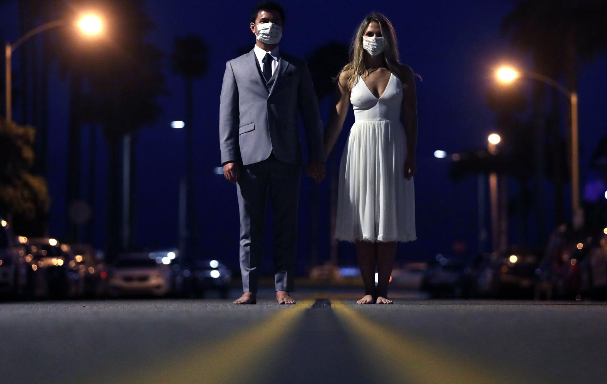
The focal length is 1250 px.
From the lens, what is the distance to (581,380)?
21.4 feet

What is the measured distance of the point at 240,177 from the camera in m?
9.11

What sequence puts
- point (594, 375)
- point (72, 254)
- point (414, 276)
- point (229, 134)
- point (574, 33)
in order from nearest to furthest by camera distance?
point (594, 375)
point (229, 134)
point (72, 254)
point (574, 33)
point (414, 276)

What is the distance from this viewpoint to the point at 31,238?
36.8m

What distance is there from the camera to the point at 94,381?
6.45 meters

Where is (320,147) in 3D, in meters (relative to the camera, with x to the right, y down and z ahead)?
(0.12, -0.33, 9.16)

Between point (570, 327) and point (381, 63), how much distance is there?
3153 mm

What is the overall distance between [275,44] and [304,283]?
62728 millimetres

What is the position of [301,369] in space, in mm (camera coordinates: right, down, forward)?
(-9, 948, 6659)

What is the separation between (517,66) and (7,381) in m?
48.6

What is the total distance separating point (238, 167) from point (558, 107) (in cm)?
4687

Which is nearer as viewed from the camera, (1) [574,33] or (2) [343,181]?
(2) [343,181]

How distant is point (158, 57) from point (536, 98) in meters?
26.0

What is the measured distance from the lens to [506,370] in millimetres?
6648

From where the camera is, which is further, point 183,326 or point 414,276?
point 414,276

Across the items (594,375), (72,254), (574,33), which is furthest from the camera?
(574,33)

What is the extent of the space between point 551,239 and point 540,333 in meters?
23.0

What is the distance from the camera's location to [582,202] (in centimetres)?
7199

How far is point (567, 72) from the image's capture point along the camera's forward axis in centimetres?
4794

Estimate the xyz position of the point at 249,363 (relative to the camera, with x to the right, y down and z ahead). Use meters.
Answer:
(-0.29, 0.90, 6.55)

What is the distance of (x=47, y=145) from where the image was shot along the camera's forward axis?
199 ft

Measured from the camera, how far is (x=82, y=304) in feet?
31.4

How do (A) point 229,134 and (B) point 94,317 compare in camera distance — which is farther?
(A) point 229,134
